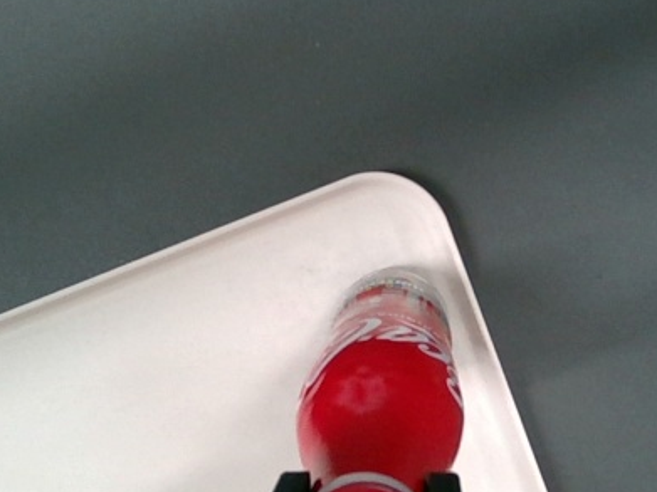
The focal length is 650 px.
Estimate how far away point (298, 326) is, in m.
0.309
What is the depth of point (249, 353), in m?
0.311
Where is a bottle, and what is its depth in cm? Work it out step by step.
Location: (380, 420)
Endpoints: (301, 455), (454, 457)
Size in the image = √((454 - 301)² + (457 - 455)²) = 153 px
Real size ≈ 3.9 cm
Depth = focal length · real size / size in the image = 650 · 3.9 / 153 = 16.6 cm
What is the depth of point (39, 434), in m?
0.318
